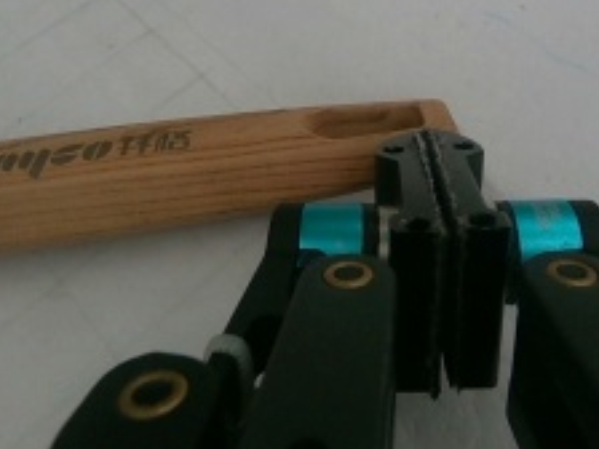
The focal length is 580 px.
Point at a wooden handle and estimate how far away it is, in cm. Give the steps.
Location: (78, 185)
Edges: (115, 130), (130, 231)
Span in pixels = √((130 - 115)² + (231 - 130)²) = 102 px
True span ≈ 1.9 cm
Depth = focal length × true span / span in pixels = 580 × 1.9 / 102 = 10.8 cm
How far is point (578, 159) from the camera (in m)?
0.12
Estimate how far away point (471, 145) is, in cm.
9.1
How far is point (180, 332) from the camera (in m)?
0.10
